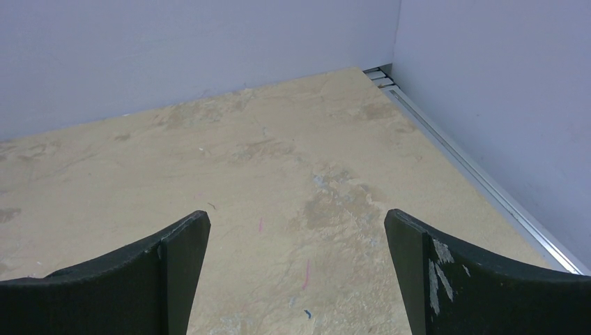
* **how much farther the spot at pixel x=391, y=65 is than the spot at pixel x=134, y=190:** 20.5 centimetres
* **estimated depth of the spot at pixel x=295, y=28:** 48.2 centimetres
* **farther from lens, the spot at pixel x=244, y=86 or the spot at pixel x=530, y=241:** the spot at pixel x=244, y=86
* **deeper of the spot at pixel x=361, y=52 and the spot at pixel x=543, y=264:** the spot at pixel x=361, y=52
